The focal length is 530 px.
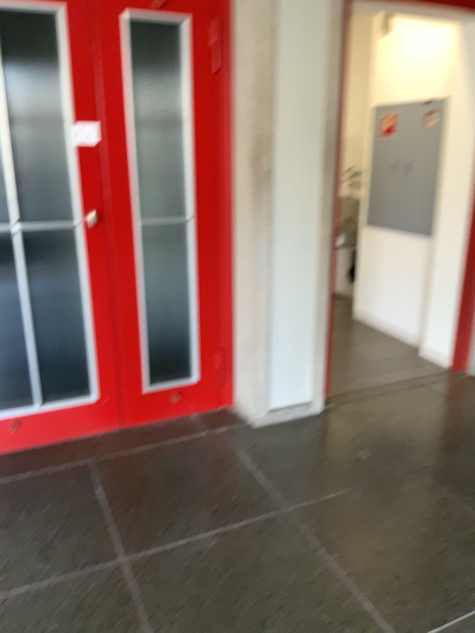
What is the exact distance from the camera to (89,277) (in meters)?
2.48

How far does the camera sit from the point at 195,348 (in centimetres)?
282

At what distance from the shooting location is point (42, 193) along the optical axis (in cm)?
235

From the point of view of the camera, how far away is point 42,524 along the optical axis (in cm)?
206

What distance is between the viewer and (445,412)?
2.93m

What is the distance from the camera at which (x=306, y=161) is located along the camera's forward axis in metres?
2.54

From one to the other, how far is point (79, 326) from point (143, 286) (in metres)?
0.36

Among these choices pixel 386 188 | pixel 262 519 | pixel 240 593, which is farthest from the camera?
pixel 386 188

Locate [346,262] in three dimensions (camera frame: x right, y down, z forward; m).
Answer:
(0.96, -0.47, 4.75)

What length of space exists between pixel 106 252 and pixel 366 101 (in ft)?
10.4

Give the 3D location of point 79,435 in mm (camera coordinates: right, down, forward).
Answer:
(-806, 610, 2686)

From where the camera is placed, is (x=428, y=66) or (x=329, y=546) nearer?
(x=329, y=546)

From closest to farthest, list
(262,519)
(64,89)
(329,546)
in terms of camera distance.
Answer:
1. (329,546)
2. (262,519)
3. (64,89)

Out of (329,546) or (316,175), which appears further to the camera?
(316,175)

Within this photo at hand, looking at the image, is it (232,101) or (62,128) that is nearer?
(62,128)

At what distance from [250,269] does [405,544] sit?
1373 millimetres

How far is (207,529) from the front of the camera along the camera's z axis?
2037 mm

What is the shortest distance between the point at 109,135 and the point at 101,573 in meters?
1.77

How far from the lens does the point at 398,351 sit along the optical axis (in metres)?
3.83

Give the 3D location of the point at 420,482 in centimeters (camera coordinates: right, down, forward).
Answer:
(80, 73, 232)

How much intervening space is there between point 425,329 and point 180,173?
7.04ft

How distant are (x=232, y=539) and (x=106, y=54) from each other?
203cm

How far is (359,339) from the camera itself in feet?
13.3
